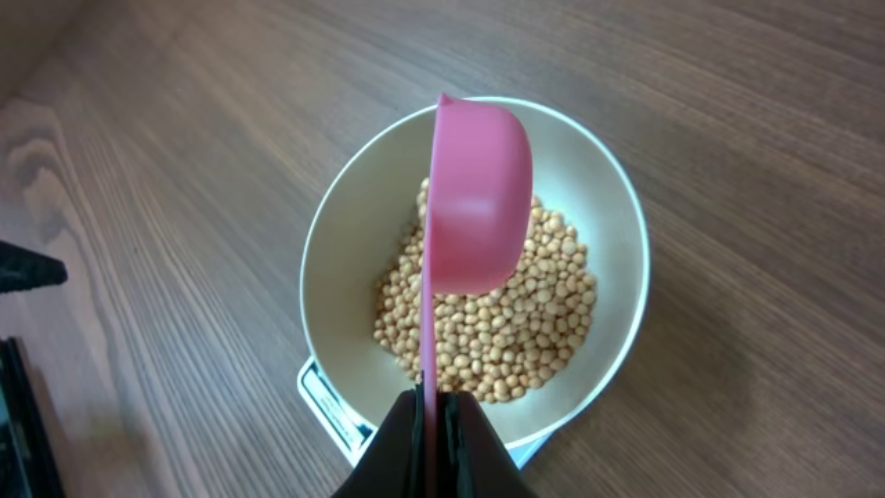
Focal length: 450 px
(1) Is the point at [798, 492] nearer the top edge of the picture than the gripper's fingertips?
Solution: no
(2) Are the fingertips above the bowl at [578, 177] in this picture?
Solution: no
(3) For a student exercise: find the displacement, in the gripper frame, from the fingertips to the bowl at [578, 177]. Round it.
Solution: 0.07 m right / 0.01 m up / 0.14 m forward
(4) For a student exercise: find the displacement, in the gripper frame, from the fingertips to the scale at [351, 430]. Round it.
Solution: 0.06 m left / 0.16 m down / 0.15 m forward
